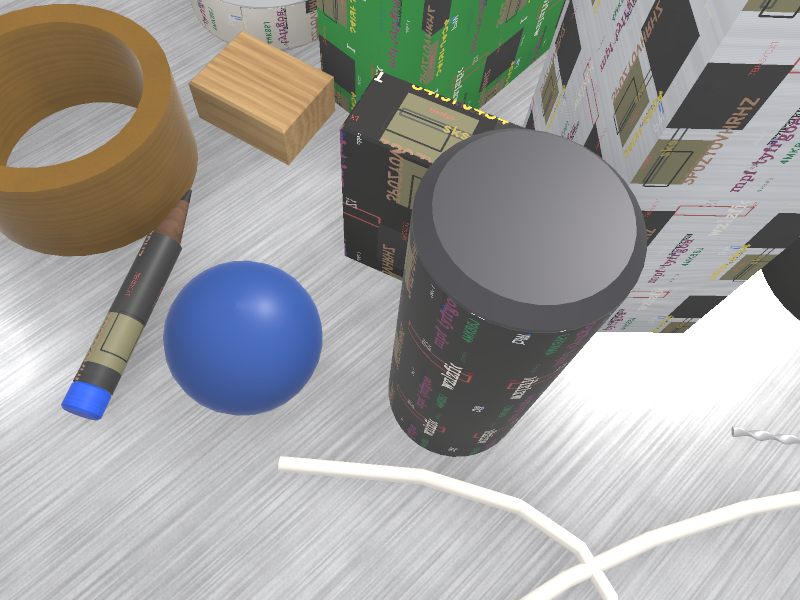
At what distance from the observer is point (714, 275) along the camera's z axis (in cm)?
22.8

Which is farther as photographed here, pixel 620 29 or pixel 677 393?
pixel 677 393

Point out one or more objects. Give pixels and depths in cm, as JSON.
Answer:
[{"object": "block", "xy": [264, 97], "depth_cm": 28.8}]

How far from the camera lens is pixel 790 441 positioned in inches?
10.11

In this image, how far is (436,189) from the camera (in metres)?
0.140

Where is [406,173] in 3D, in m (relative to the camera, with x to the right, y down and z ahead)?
(0.002, -0.042, 0.212)

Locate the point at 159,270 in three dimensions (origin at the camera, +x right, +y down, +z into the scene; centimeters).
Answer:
(-9.9, -1.2, 26.2)

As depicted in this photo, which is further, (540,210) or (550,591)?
(550,591)

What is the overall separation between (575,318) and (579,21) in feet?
0.440

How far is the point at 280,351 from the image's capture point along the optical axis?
212 millimetres

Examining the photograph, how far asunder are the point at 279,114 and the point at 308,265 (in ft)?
0.227

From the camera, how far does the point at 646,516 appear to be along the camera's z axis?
243 millimetres

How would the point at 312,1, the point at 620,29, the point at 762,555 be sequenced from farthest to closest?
the point at 312,1
the point at 762,555
the point at 620,29

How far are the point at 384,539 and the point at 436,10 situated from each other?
193mm

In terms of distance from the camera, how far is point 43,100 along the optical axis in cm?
30.0

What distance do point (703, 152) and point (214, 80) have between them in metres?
0.216

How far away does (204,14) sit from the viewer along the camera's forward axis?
12.69 inches

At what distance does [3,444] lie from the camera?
24.1 cm
